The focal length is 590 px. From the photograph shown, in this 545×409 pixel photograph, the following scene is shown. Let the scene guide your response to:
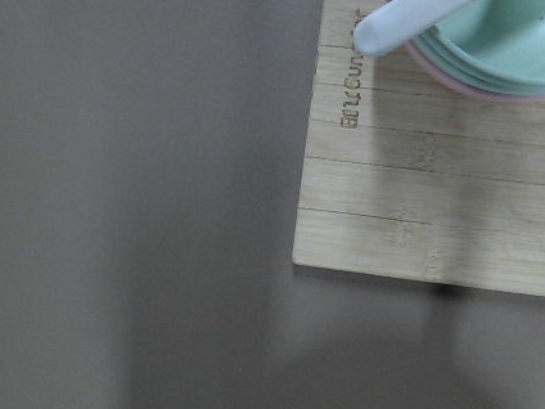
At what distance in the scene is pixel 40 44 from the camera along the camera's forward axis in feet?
1.281

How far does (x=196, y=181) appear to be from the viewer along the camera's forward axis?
0.374 meters

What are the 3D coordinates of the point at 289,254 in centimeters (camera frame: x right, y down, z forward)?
(1.1, 3.0, 36.4)

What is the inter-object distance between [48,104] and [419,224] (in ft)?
0.802

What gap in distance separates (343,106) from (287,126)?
0.037m

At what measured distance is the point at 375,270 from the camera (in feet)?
1.153

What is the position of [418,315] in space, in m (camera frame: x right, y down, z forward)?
(0.088, 0.067, 0.353)

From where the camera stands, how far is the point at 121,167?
0.380 m

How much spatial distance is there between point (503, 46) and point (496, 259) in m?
0.124

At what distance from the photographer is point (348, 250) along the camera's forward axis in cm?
35.4

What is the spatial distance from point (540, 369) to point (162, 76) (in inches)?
11.50

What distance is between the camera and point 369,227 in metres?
0.353

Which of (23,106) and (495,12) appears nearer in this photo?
(495,12)

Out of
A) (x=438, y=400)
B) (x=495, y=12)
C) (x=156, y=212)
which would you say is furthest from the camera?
(x=156, y=212)

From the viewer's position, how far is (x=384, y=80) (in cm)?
35.7

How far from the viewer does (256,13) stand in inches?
14.78

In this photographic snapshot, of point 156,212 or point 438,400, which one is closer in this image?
point 438,400

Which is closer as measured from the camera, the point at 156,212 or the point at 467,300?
the point at 467,300

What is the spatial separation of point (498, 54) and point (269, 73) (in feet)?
0.458

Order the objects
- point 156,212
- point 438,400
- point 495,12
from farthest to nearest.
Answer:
point 156,212 → point 438,400 → point 495,12

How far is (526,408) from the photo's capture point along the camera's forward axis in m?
0.343

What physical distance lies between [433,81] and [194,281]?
189 mm

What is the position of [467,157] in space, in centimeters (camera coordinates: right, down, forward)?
(11.6, -2.8, 34.9)
